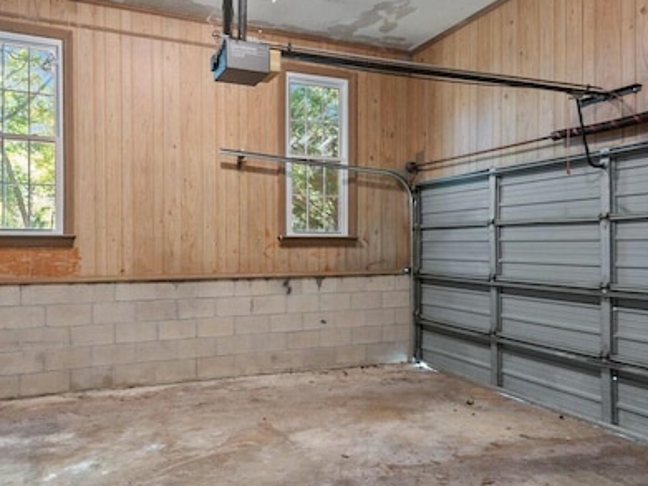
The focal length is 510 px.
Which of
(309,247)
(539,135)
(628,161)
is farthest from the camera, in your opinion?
(309,247)

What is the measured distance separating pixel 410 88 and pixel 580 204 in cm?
245

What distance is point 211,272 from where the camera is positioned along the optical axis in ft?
15.6

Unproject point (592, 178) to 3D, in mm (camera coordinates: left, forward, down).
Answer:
(-1911, 3958, -470)

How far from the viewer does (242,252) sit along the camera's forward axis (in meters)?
4.92

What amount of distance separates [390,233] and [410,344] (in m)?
1.23

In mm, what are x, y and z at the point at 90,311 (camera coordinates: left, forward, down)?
(2027, 4208, 589)

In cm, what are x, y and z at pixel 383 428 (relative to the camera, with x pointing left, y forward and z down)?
(-39, 363, 129)

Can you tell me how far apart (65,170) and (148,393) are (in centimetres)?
204

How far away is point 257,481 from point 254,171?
3016 millimetres

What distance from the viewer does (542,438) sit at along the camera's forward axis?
3602 mm

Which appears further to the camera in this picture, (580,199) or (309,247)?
(309,247)

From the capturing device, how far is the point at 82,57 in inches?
166

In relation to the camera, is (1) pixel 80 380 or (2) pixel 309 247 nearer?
(1) pixel 80 380

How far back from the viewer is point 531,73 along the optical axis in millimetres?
4518

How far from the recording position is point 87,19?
4.23 meters

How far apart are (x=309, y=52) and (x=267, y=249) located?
246cm

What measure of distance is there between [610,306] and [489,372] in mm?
1334

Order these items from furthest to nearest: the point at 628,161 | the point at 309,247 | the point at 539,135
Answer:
the point at 309,247, the point at 539,135, the point at 628,161

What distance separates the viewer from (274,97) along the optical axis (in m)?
5.05

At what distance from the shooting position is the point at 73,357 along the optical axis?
4.14 meters

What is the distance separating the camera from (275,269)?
16.7 ft

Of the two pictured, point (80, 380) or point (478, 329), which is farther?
point (478, 329)
